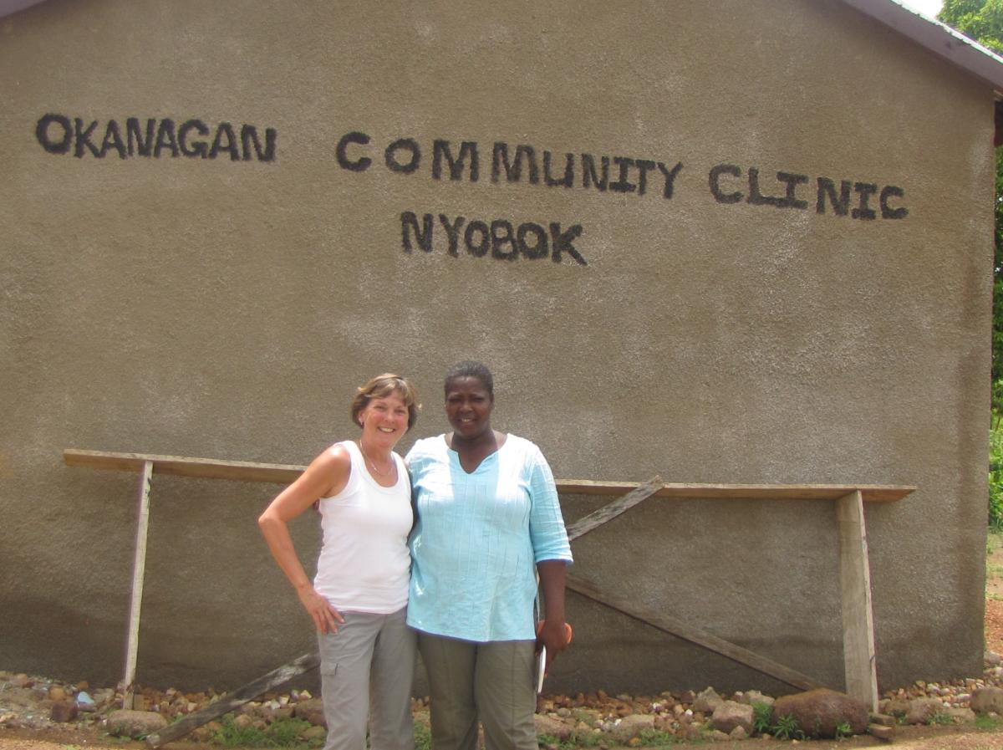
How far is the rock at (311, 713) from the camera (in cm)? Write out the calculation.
Opposite edges: (293, 713), (323, 713)
Physical size ≈ 14.8 cm
Apparent size = 323 − 293 = 30 px
Focal length ≈ 1060 px
Distance = focal length × physical size / apparent size = 1060 × 14.8 / 30 = 522.9 cm
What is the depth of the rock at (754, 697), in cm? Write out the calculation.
Opposite edges: (737, 695), (774, 698)
Physical size ≈ 19.1 cm
Apparent size = √((774 − 737)² + (698 − 695)²) = 37 px
Distance = focal length × physical size / apparent size = 1060 × 19.1 / 37 = 547.2 cm
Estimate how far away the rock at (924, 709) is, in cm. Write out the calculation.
Opposite edges: (906, 708), (943, 708)
Physical size ≈ 19.5 cm
Apparent size = 943 − 906 = 37 px
Distance = focal length × physical size / apparent size = 1060 × 19.5 / 37 = 558.6 cm
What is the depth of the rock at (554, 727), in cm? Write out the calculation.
Opposite edges: (534, 725), (573, 730)
Physical size ≈ 18.6 cm
Apparent size = √((573 − 534)² + (730 − 725)²) = 39 px
Distance = focal length × physical size / apparent size = 1060 × 18.6 / 39 = 505.5 cm
